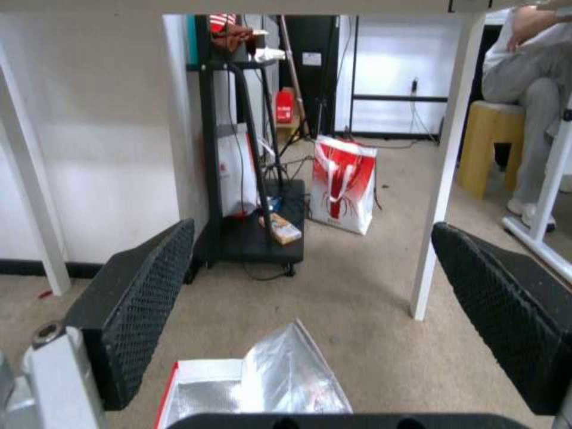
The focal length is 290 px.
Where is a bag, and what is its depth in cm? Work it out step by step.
Pixel: (344, 164)
Edges: (312, 182), (373, 187)
Span in the image = √((373 - 312)² + (187 - 182)²) = 61 px
Physical span ≈ 27.9 cm
Depth = focal length · physical span / span in the image = 290 · 27.9 / 61 = 132.6 cm
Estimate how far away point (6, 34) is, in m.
0.806
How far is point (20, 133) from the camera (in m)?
0.824
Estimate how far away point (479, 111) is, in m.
1.662
